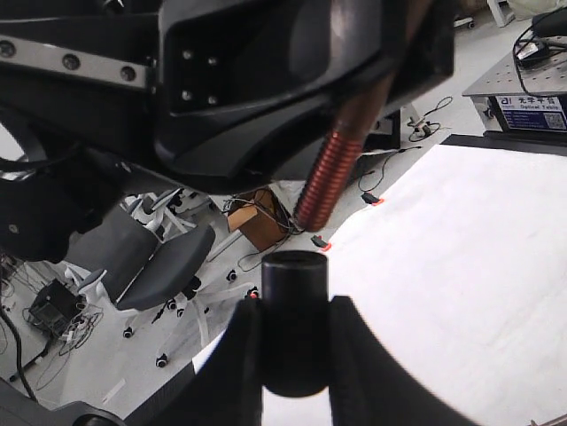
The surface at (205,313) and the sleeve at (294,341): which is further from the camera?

The surface at (205,313) lies farther out.

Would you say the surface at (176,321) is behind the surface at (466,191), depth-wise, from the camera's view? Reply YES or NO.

YES

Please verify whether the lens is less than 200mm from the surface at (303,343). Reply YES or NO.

YES

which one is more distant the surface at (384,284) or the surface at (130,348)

The surface at (130,348) is further away.

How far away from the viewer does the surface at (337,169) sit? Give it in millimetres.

Around 100mm.

